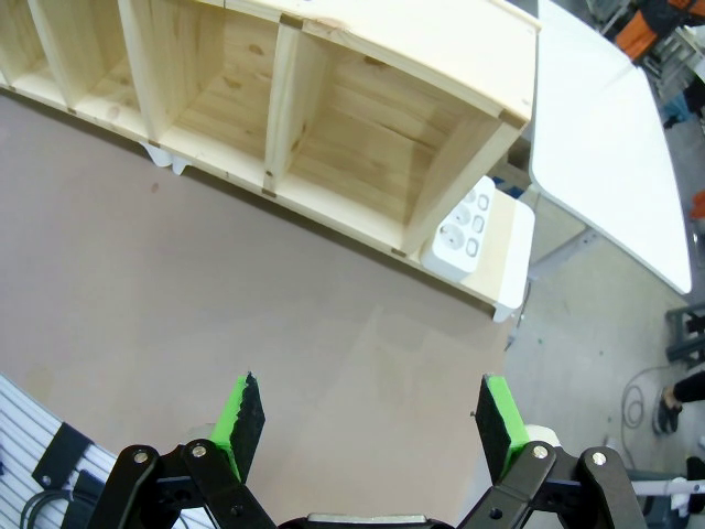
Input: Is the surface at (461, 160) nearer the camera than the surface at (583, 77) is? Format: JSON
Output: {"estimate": true}
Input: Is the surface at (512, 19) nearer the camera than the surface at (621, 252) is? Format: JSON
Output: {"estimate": true}
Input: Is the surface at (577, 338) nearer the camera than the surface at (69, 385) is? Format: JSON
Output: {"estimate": false}
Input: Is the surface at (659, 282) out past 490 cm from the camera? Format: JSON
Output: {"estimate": false}
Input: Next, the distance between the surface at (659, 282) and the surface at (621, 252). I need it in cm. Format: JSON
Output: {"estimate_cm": 43.1}
